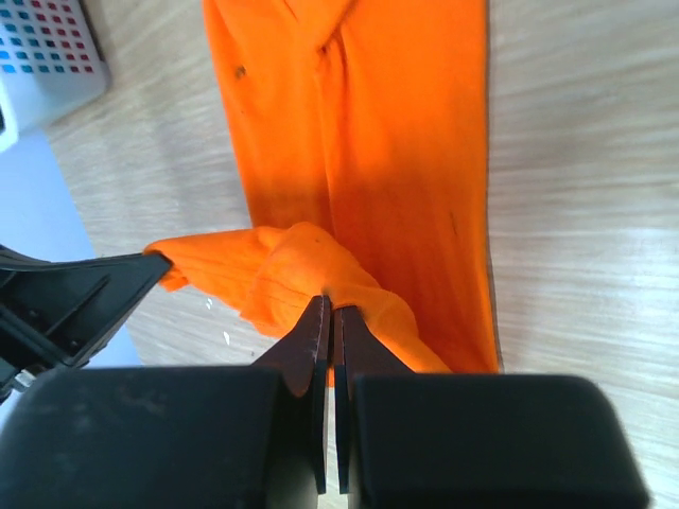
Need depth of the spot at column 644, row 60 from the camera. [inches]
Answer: About 5.9 inches.
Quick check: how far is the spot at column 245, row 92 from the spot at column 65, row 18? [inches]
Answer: About 9.1 inches.
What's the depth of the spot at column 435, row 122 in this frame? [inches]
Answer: About 8.1 inches.
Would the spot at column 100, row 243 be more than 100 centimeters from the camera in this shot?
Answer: No.
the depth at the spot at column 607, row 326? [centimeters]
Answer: About 19.4 centimeters.
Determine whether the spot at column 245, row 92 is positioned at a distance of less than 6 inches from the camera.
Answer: No.
